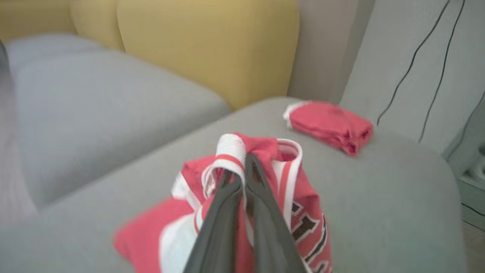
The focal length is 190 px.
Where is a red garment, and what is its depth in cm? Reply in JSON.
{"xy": [317, 118], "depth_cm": 39.8}
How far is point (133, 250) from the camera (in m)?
0.194
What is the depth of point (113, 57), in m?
0.970
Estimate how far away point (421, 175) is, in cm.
35.0
